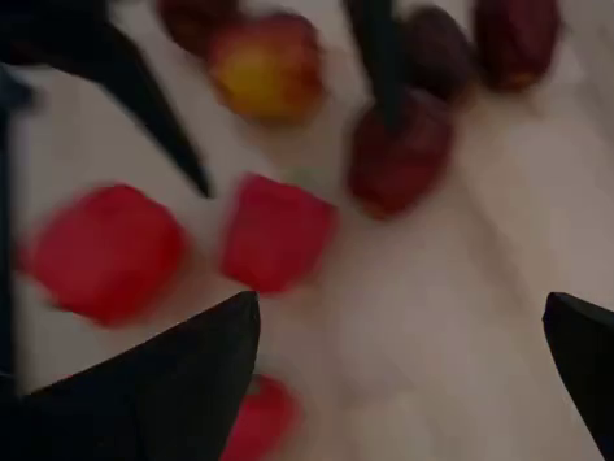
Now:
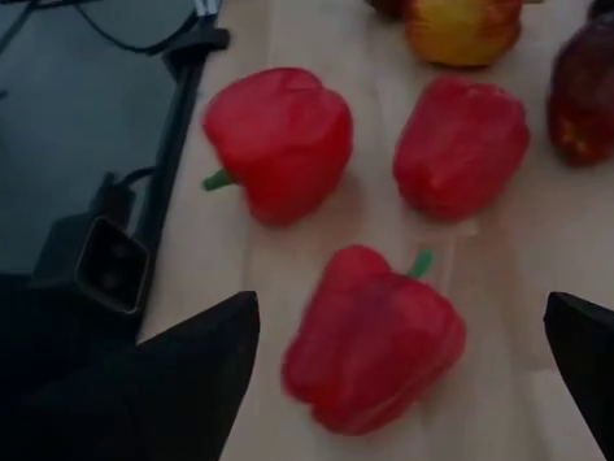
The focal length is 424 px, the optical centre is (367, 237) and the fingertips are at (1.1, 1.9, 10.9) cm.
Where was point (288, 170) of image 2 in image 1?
[126, 292]
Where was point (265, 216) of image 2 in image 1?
[116, 321]
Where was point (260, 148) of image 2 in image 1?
[94, 286]
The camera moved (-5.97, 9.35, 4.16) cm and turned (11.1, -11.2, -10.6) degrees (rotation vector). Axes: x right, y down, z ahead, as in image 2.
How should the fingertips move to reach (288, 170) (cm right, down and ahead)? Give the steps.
Same point in image 1: (126, 292)
Lens distortion: small
With the camera's turn undone = (126, 292) rotated by (-11.1, 11.2, 10.6) degrees = (207, 333)
Shift in y = 333 - 170 = 163 px
Pixels from centre = 333 - 237 = 96 px
Depth = (focal length · move down - pixels from centre · move ahead) / shift = (424 · 9.35 - 96 · 4.16) / 163 = (3964.4 - 399.36) / 163 = 3565.04 / 163 = 21.9 cm
Right of the camera = (x - centre x) · depth / focal length = (288 - 367) · 21.9 / 424 = -4.1 cm
Down from the camera = (y - centre y) · depth / focal length = (170 - 237) · 21.9 / 424 = -3.5 cm
Offset = (right, down, depth) - fingertips = (-4.1, -3.5, 21.9) - (1.1, 1.9, 10.9) = (-5.2, -5.4, 11.0) cm
Between the fingers? no
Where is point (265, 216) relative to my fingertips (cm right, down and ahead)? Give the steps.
Same point in image 1: (116, 321)
Lens distortion: small
With the camera's turn undone = (116, 321) rotated by (-11.1, 11.2, 10.6) degrees = (191, 359)
Shift in y = 359 - 216 = 143 px
Pixels from centre = 359 - 237 = 122 px
Depth = (focal length · move down - pixels from centre · move ahead) / shift = (424 · 9.35 - 122 · 4.16) / 143 = (3964.4 - 507.52) / 143 = 3456.88 / 143 = 24.2 cm
Right of the camera = (x - centre x) · depth / focal length = (265 - 367) · 24.2 / 424 = -5.8 cm
Down from the camera = (y - centre y) · depth / focal length = (216 - 237) · 24.2 / 424 = -1.2 cm
Offset = (right, down, depth) - fingertips = (-5.8, -1.2, 24.2) - (1.1, 1.9, 10.9) = (-6.9, -3.1, 13.3) cm
Between the fingers? no
